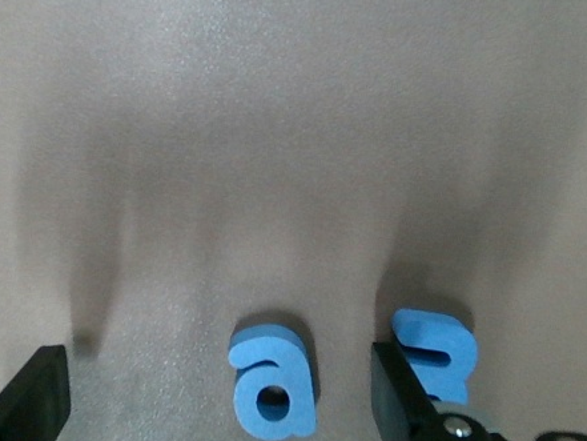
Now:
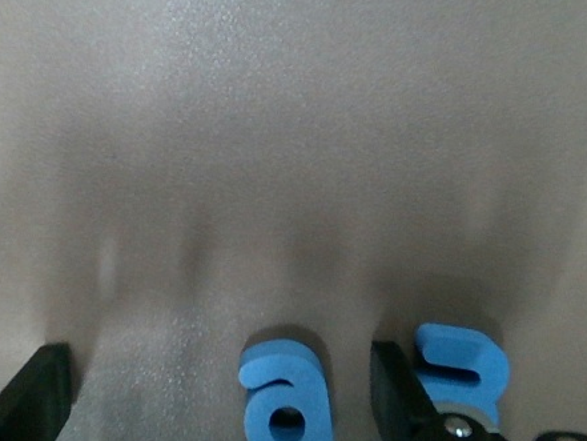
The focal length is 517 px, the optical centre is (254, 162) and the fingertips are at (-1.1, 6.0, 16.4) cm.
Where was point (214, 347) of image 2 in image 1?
[207, 331]
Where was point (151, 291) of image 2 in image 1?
[147, 279]
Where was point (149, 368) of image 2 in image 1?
[147, 351]
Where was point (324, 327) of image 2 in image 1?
[308, 311]
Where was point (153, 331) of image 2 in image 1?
[150, 316]
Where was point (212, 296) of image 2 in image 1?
[204, 284]
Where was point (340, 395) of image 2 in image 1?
[322, 375]
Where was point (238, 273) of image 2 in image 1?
[229, 263]
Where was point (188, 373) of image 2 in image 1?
[183, 355]
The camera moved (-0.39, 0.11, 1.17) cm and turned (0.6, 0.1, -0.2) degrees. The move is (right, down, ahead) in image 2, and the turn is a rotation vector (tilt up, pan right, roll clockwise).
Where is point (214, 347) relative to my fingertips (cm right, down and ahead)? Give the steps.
Same point in image 1: (207, 331)
Lens distortion: small
With the camera's turn undone = (207, 331) rotated by (-0.6, -0.1, 0.2) degrees = (205, 337)
Shift in y = 337 - 347 = -10 px
Pixels from centre = 337 - 162 = 175 px
Depth = (focal length * move down - pixels from centre * move ahead) / shift = (517 * 0.11 - 175 * 1.17) / (-10) = (56.87 - 204.75) / (-10) = -147.88 / (-10) = 14.8 cm
Right of the camera = (x - centre x) * depth / focal length = (214 - 254) * 14.8 / 517 = -1.1 cm
Down from the camera = (y - centre y) * depth / focal length = (347 - 162) * 14.8 / 517 = 5.3 cm
Offset = (right, down, depth) - fingertips = (-1.1, 5.3, 14.8) - (-1.1, 6.0, 16.4) = (0.0, -0.7, -1.6) cm
Between the fingers? yes
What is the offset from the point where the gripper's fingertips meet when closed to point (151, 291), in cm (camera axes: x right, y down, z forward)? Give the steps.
Same point in image 1: (147, 279)
Lens distortion: small
With the camera's turn undone = (147, 279) rotated by (-0.6, -0.1, 0.2) degrees = (145, 284)
Shift in y = 284 - 291 = -7 px, too small to triangulate
Estimated depth ~ 14.5 cm
Right of the camera = (x - centre x) * depth / focal length = (151 - 254) * 14.5 / 517 = -2.9 cm
Down from the camera = (y - centre y) * depth / focal length = (291 - 162) * 14.5 / 517 = 3.6 cm
Offset = (right, down, depth) - fingertips = (-2.9, 3.6, 14.5) - (-1.1, 6.0, 16.4) = (-1.8, -2.4, -1.9) cm
Between the fingers? no
